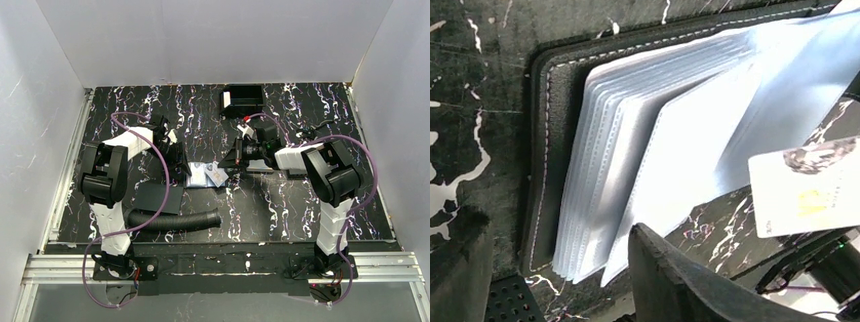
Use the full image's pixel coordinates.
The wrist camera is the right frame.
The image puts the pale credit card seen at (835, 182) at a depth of 18.9cm.
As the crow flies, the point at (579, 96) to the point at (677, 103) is 2.5cm.
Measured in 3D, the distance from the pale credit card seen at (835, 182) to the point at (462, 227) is 14.3cm.
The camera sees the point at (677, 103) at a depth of 12.0cm.
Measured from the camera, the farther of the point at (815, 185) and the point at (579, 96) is the point at (815, 185).
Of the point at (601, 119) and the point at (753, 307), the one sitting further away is the point at (601, 119).
